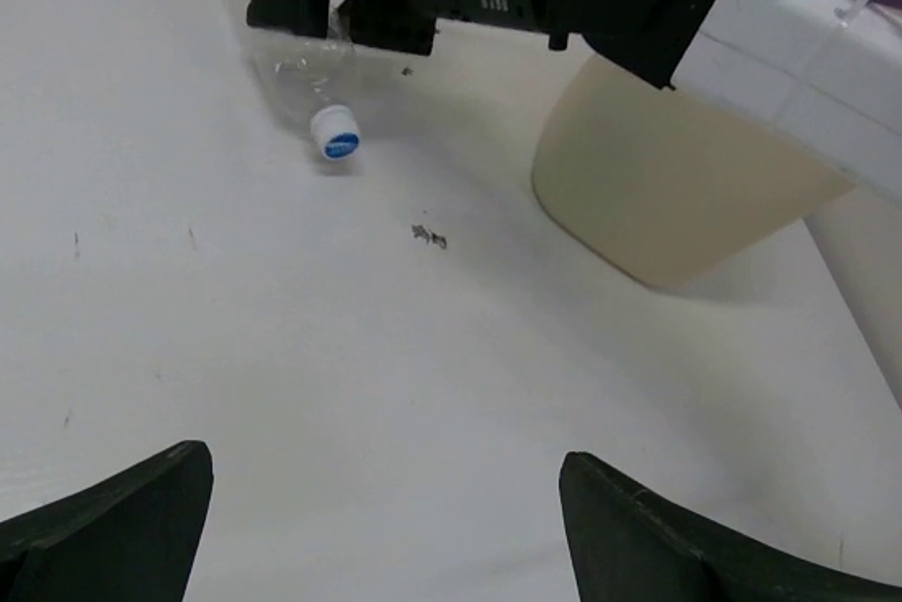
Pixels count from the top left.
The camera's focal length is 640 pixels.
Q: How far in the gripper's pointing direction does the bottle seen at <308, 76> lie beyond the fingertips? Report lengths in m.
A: Still 0.404 metres.
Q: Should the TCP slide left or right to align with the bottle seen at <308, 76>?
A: Left!
